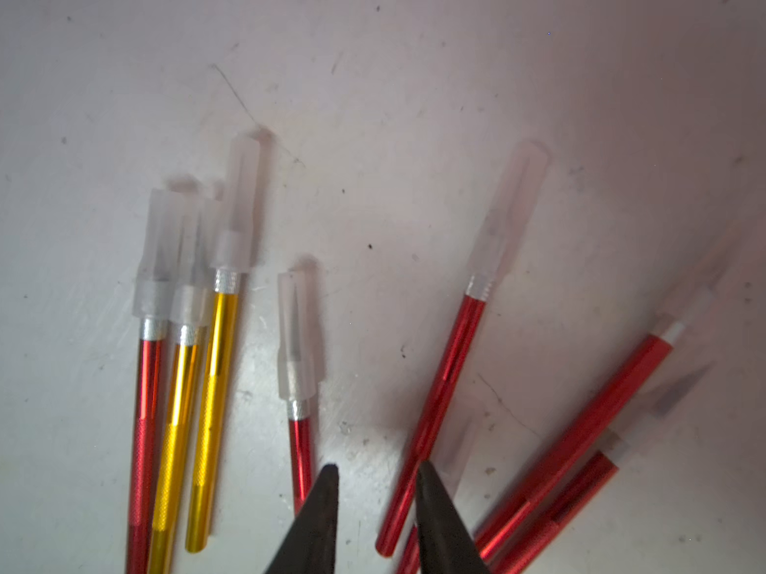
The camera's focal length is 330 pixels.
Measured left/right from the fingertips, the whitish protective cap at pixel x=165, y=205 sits 7.6 centimeters to the left.
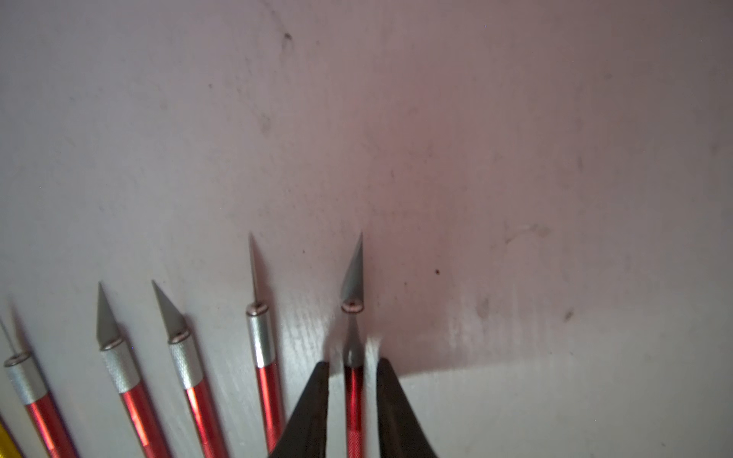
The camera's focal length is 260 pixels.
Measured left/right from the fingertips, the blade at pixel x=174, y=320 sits 7.2 centimeters to the left.
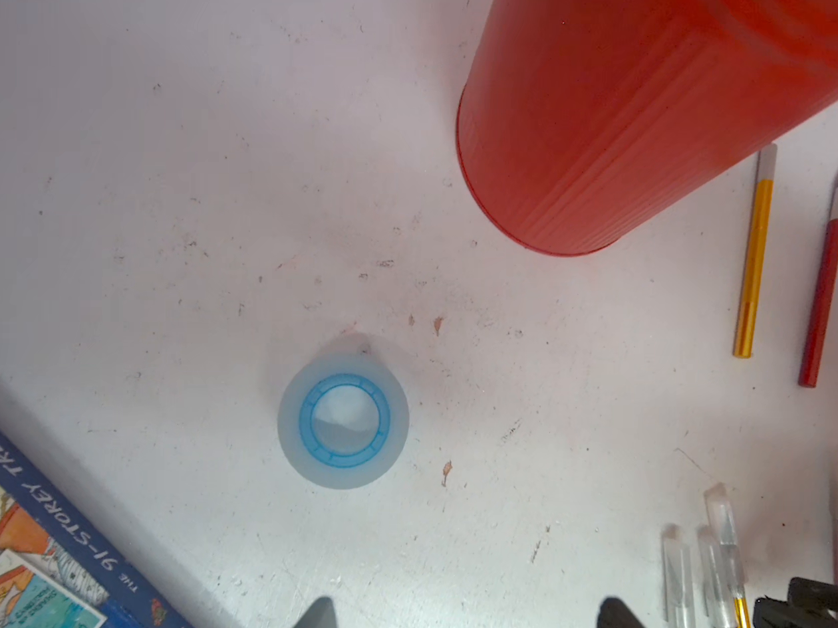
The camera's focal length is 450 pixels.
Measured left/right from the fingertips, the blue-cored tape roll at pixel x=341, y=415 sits 5.3 centimeters to the left.
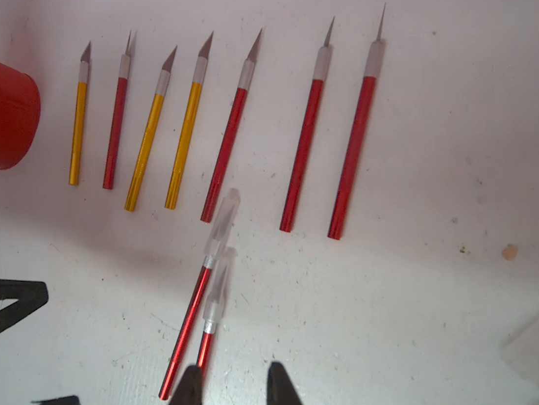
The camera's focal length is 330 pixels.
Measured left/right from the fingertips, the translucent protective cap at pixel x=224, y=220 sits 1.0 centimeters to the left.
